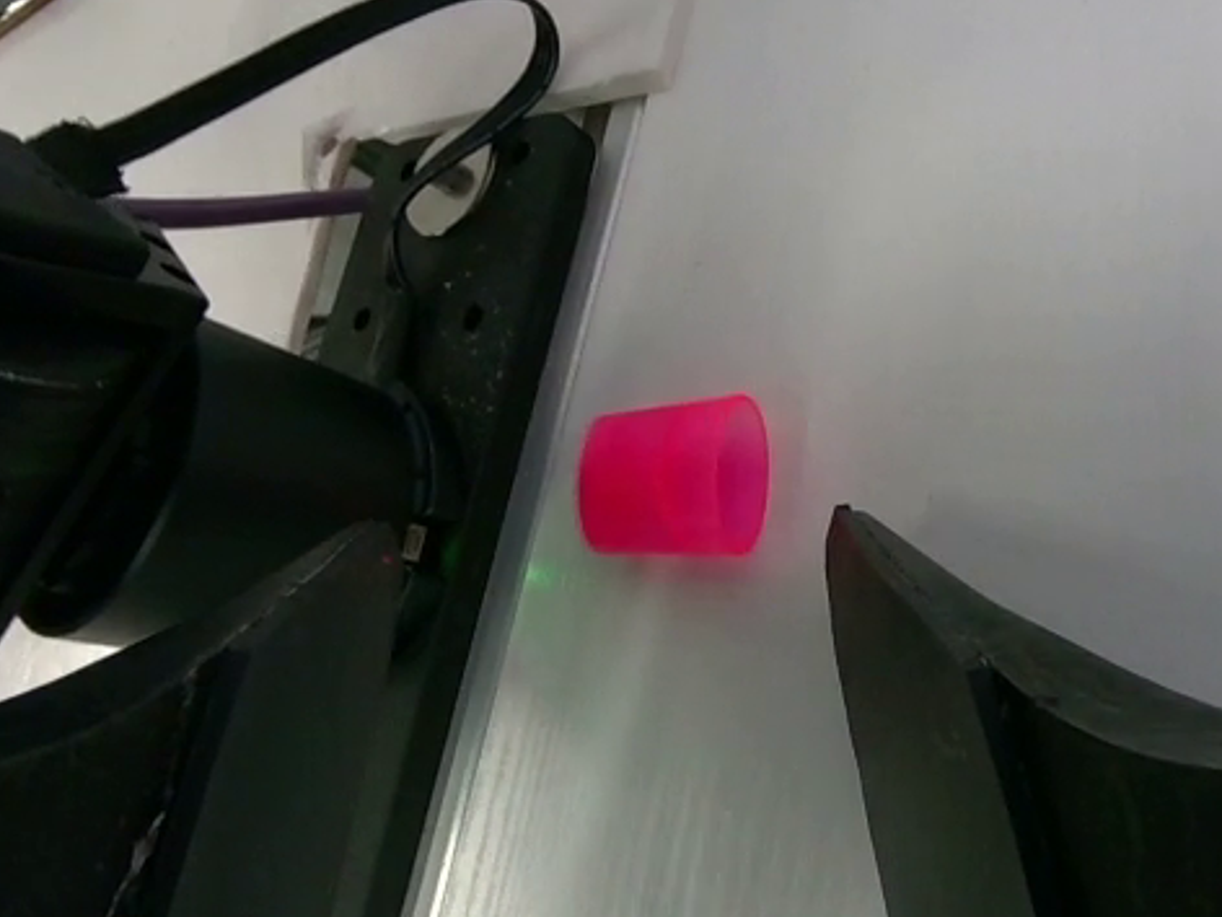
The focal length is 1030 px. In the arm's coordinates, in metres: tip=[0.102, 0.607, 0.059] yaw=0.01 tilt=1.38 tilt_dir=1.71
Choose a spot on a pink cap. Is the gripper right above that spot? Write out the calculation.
Pink cap: at (674, 475)
Going straight down, the gripper lands at: (722, 586)
Offset right in the picture ≈ 0.001 m
Offset up in the picture ≈ 0.015 m
Picture right, in the arm's axes = (cos(yaw), sin(yaw)) = (cos(0.01), sin(0.01)) = (1.000, 0.010)
Picture up, in the arm's axes = (-sin(yaw), cos(yaw)) = (-0.010, 1.000)
Move = offset right × picture right + offset up × picture up = 0.001 × (1.000, 0.010) + 0.015 × (-0.010, 1.000) = (0.001, 0.015) m
New position = tip + move = (0.102, 0.607) + (0.001, 0.015) = (0.103, 0.622) m
Length of the move = √(0.001² + 0.015²) = 0.015 m
Lined up (within 0.02 m)? 0.015 < 0.02, so yes
